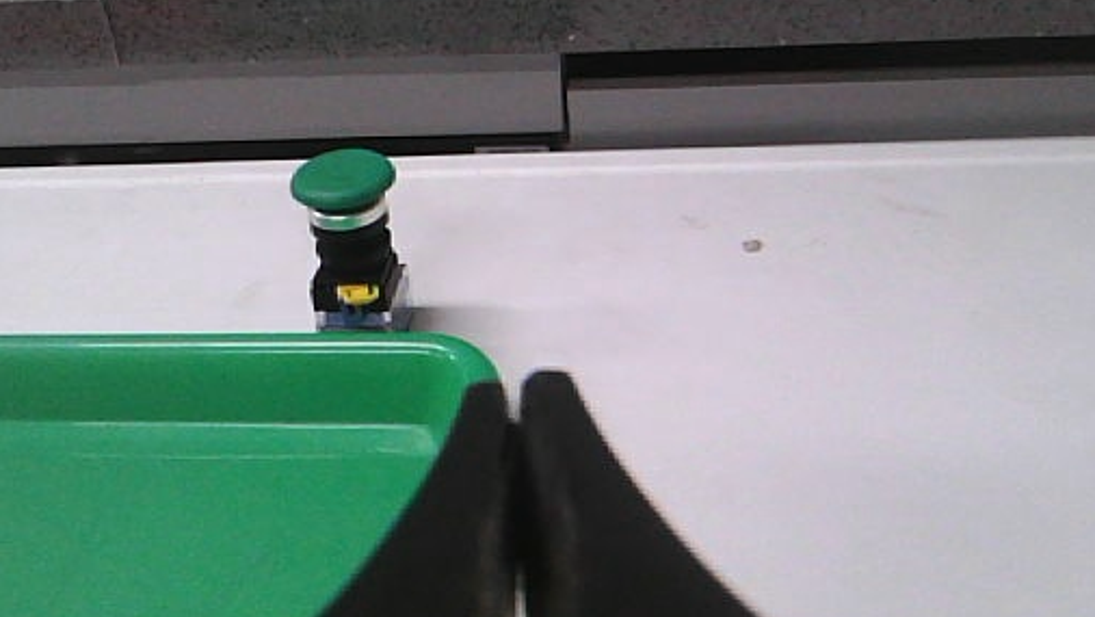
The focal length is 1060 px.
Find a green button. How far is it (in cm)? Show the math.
Position in the image: (345, 180)
Edge pixels: (293, 181), (392, 181)
Span in the image = 392 − 293 = 99 px
Physical span ≈ 3.6 cm
Depth = focal length × physical span ÷ span in the image = 1060 × 3.6 ÷ 99 = 38.5 cm
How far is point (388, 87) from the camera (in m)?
0.556
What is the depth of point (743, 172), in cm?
52.3
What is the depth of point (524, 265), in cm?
46.6
